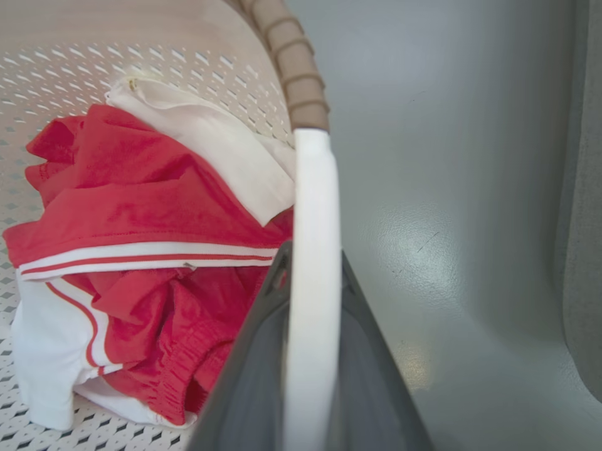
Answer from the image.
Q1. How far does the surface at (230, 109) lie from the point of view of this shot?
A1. 169 millimetres

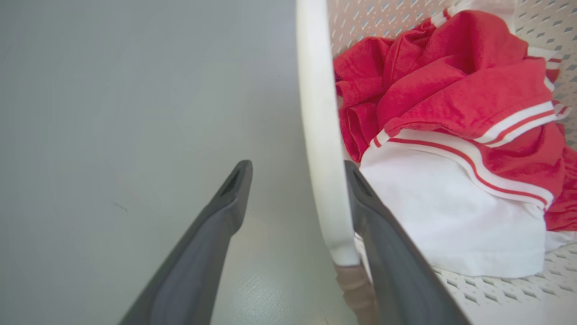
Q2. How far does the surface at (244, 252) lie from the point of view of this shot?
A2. 208 millimetres

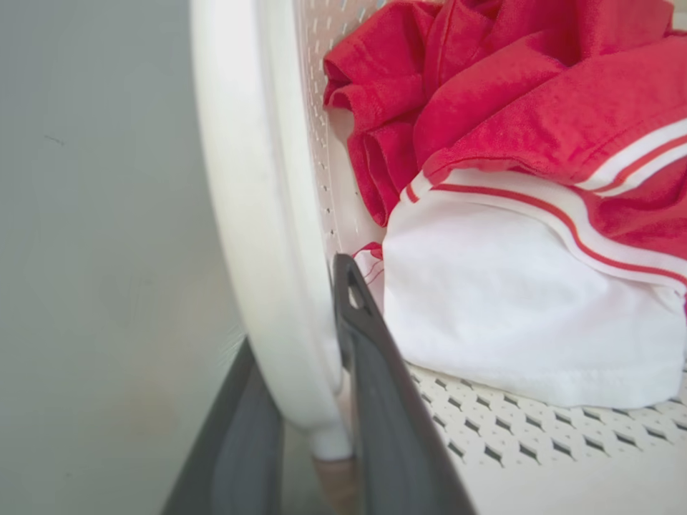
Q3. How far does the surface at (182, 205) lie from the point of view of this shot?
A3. 194 millimetres

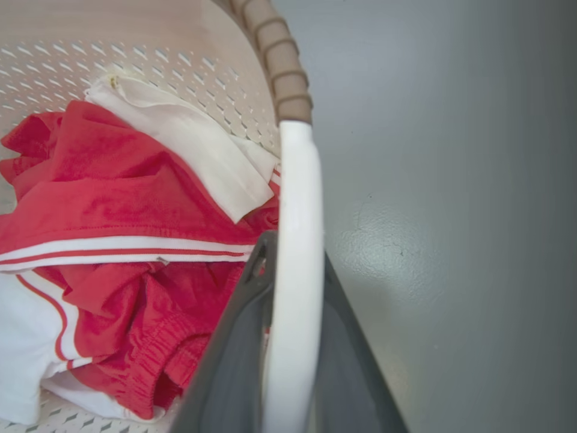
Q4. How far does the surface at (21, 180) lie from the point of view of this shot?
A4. 182 millimetres

